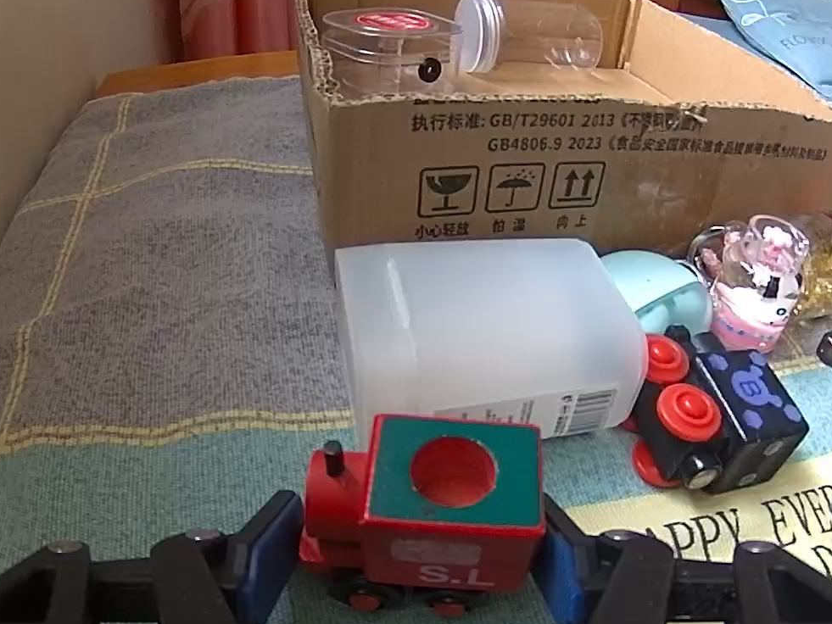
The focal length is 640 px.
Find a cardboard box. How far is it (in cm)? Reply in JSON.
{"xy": [687, 132], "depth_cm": 21.1}
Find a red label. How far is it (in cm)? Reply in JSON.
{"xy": [381, 21], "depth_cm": 33.2}
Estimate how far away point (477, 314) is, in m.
0.17
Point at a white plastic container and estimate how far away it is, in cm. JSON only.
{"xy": [485, 331], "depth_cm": 16.8}
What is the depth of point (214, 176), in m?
0.29
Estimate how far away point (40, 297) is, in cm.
23.1
